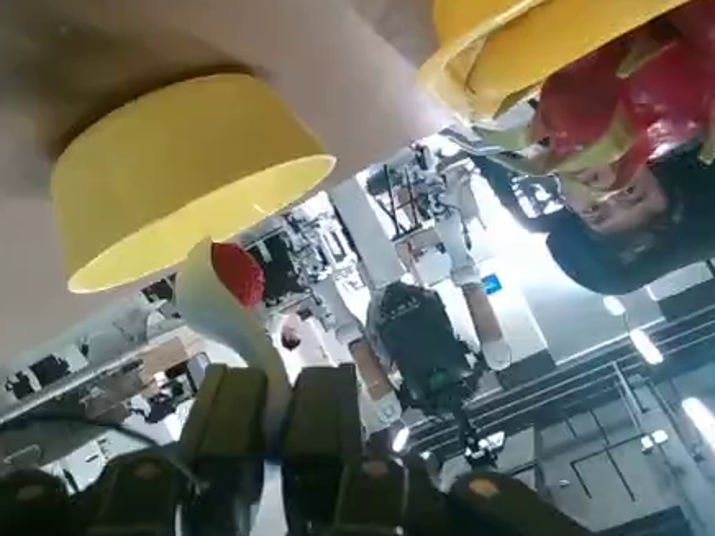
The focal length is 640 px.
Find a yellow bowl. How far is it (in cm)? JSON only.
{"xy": [204, 156], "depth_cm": 21.3}
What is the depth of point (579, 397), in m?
5.95
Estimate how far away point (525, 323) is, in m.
6.22
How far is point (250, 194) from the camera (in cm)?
30.8
